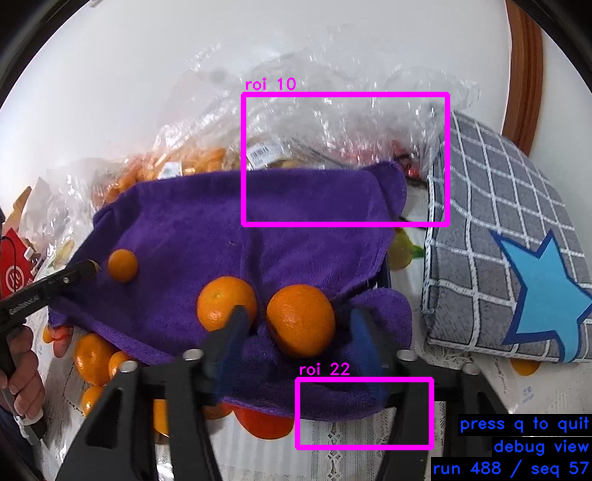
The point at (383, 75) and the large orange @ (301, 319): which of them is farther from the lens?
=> the point at (383, 75)
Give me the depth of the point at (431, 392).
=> 4.9 cm
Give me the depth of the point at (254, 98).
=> 29.6 cm
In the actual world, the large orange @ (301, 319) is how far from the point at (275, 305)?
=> 1.5 cm
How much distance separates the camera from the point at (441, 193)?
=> 18.7 cm
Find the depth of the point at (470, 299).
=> 11.9 cm
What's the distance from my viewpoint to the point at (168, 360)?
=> 9.8 cm
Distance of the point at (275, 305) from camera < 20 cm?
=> yes
